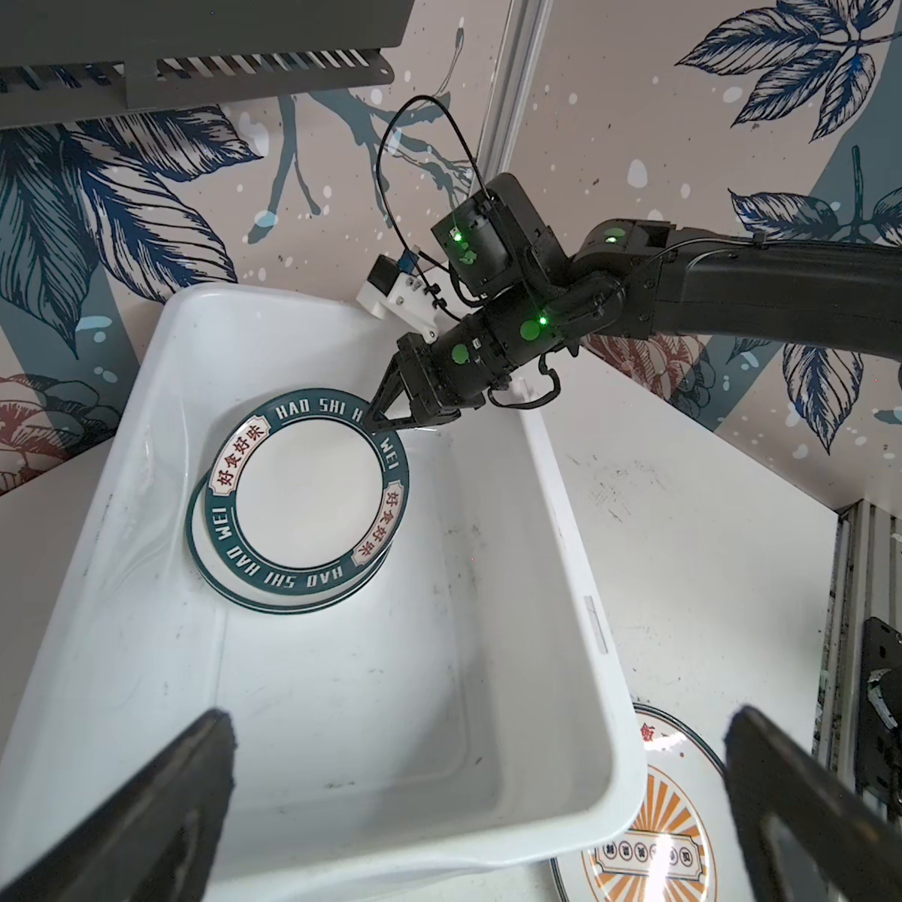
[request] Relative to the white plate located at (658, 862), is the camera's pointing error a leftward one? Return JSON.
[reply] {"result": "yes"}
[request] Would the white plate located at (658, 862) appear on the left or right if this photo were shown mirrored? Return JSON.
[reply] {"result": "left"}
